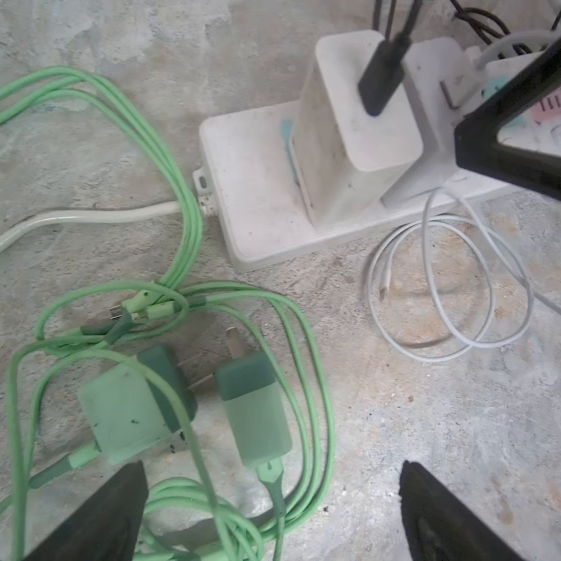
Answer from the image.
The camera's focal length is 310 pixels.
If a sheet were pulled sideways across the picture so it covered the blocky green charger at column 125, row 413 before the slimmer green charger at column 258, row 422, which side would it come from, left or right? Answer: Left.
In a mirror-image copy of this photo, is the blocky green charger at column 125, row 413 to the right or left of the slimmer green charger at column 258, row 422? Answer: Right.
